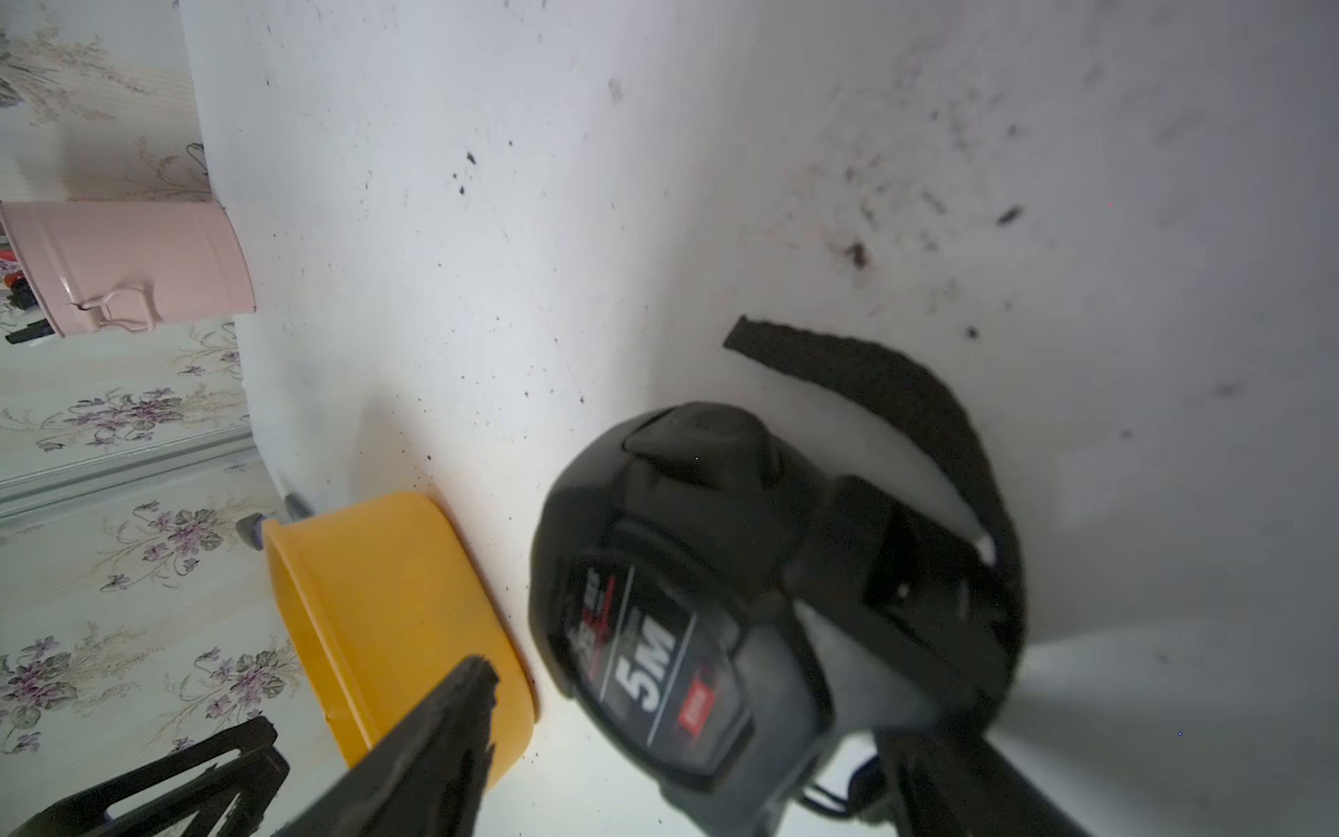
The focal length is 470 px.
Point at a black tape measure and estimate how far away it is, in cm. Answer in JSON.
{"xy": [760, 614], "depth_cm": 6.3}
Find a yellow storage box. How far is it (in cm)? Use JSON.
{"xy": [383, 600], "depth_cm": 19.8}
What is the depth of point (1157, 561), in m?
0.07
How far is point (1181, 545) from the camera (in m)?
0.06
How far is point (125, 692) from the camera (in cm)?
57.4
